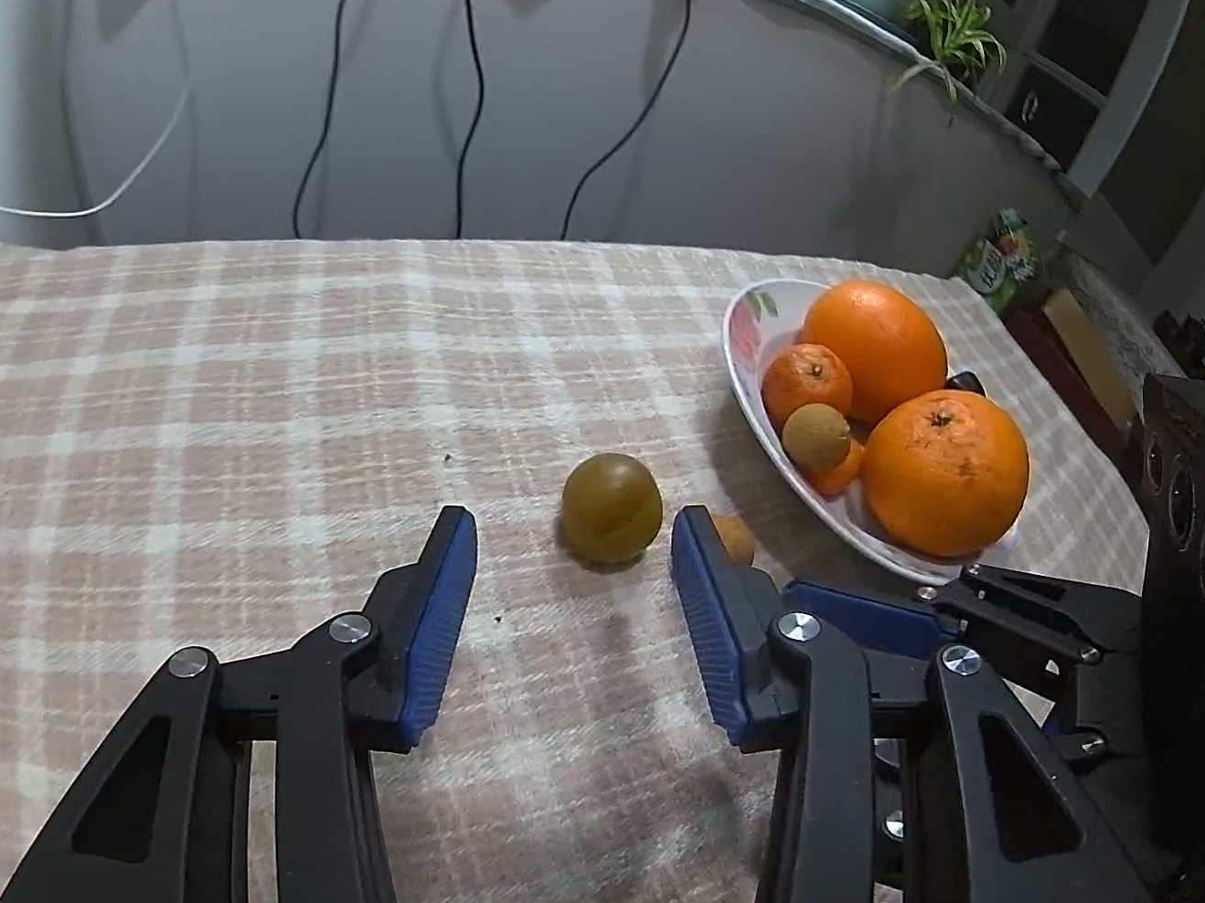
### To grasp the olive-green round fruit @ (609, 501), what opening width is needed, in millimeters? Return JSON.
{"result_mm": 32}

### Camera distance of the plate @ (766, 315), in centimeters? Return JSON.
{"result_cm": 26.4}

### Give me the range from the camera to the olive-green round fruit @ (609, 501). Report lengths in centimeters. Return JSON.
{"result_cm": 16.5}

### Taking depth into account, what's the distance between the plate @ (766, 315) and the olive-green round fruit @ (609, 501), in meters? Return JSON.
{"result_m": 0.146}

